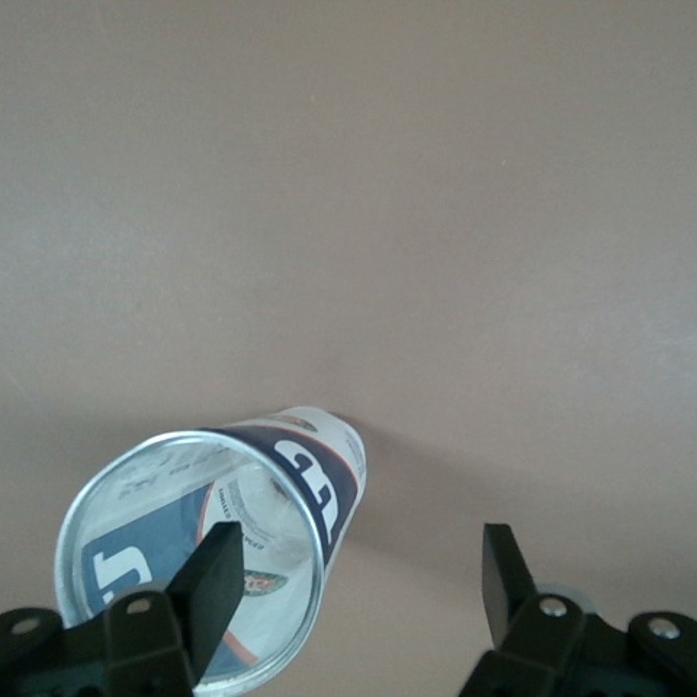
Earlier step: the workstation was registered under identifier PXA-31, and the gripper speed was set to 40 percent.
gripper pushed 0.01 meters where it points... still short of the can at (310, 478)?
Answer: Yes
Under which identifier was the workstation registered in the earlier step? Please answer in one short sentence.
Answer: The workstation was registered under identifier PXA-31.
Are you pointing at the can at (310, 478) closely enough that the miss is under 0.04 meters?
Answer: Yes
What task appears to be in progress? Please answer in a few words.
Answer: Possibly grasping a can
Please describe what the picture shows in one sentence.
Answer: A cylindrical can with a dark blue and white label and a shiny metal rim is on a plain greyish-beige surface, with two black gripper fingers visible at the bottom of the view.
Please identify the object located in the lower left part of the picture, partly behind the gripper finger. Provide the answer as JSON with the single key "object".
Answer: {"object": "can"}
